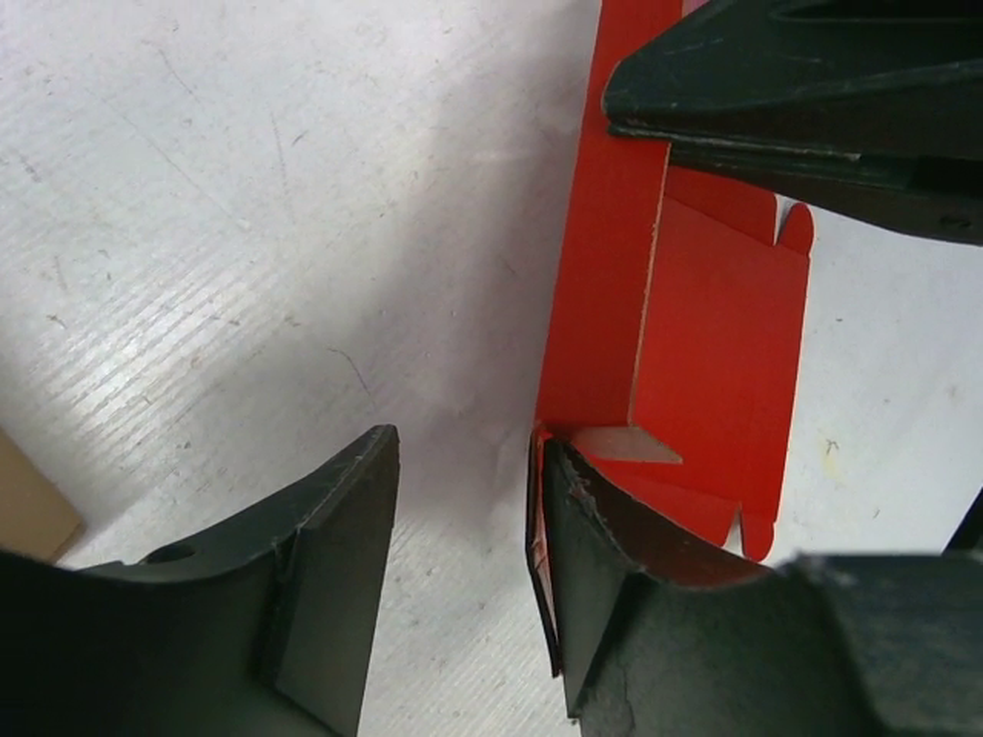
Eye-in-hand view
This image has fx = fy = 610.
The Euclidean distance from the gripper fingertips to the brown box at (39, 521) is 11.8 cm.
